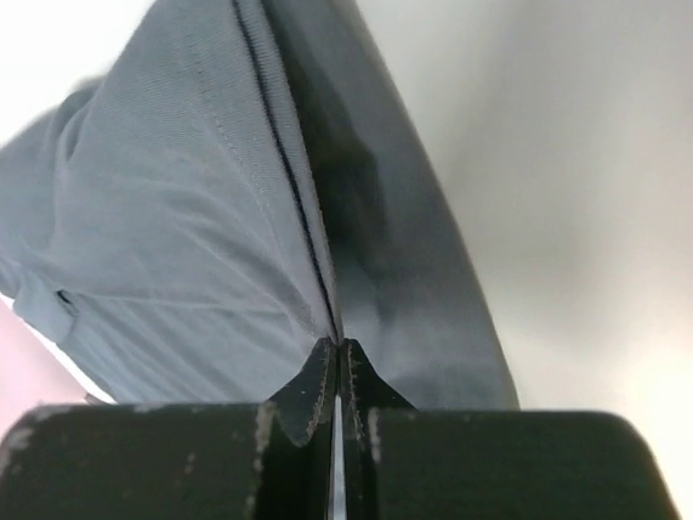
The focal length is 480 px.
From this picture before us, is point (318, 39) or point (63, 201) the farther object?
point (63, 201)

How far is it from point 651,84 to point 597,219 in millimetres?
36

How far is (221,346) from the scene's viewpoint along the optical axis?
0.856 feet

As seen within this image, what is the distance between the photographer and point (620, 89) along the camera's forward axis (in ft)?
0.324

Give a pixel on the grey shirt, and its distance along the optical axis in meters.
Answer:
(192, 216), 0.205 meters

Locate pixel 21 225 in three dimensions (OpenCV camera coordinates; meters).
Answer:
(-0.236, -0.025, 0.326)

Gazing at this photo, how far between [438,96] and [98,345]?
39.8 cm

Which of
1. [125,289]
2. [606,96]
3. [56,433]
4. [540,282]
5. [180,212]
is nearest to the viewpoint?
[56,433]

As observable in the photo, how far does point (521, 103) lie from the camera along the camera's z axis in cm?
11.2

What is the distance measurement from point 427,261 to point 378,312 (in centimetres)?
3.2

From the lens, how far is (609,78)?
9.9cm

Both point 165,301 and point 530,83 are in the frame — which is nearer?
point 530,83

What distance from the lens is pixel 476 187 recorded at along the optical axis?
133 millimetres

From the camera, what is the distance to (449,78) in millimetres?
118

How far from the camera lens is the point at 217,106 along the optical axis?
15.2cm

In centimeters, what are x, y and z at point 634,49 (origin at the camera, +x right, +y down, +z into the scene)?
(5.9, -4.3, 9.3)

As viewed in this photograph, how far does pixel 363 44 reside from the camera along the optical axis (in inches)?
5.03

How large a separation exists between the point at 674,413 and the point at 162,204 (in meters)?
0.216
